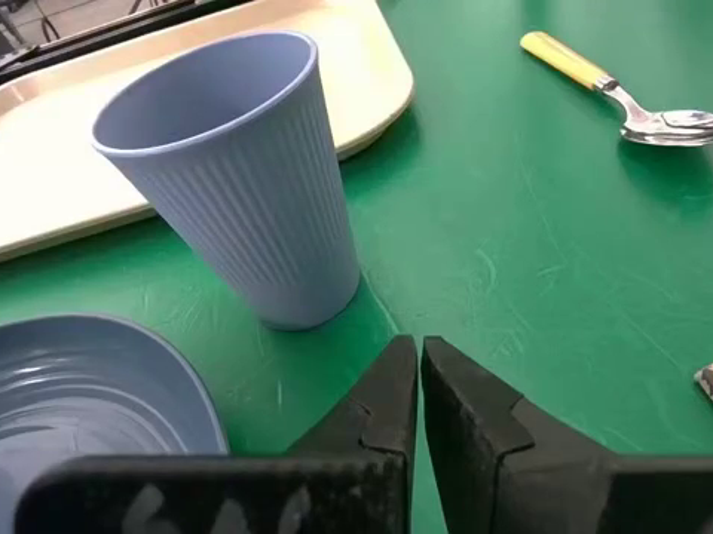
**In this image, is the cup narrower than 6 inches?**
yes

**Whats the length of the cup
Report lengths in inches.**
4.0 inches

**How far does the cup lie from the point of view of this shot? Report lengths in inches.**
5.4 inches

